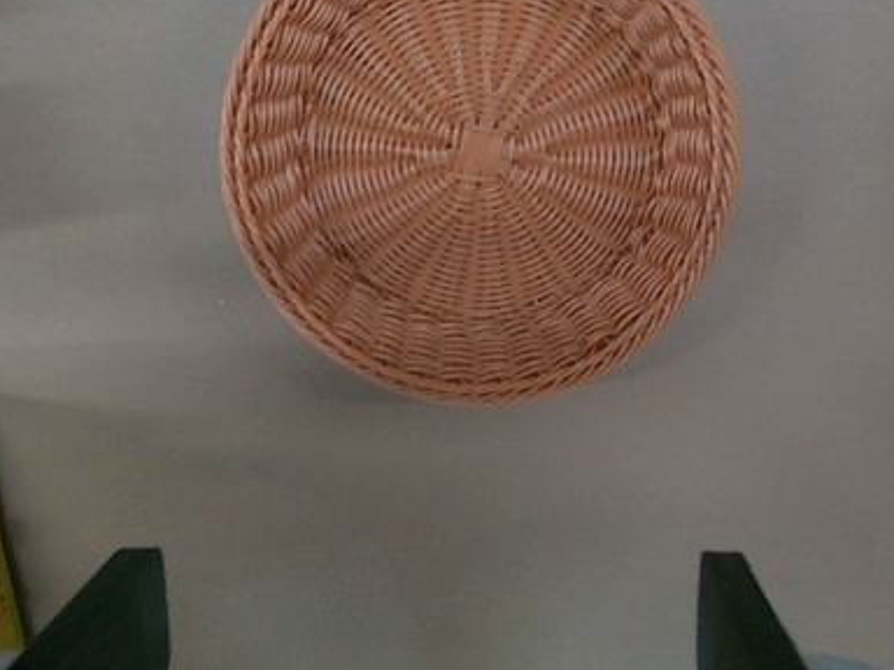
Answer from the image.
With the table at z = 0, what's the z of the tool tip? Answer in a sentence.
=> The drop is 420 mm.
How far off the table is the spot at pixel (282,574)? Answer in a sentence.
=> It's 0 mm up.
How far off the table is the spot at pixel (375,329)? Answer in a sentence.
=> It's 31 mm up.
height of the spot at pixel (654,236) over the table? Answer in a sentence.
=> Its height is 29 mm.
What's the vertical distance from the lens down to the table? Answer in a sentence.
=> The camera is at 566 mm.
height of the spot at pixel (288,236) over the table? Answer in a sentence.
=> It's 34 mm up.
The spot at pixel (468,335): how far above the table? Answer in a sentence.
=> Its height is 20 mm.
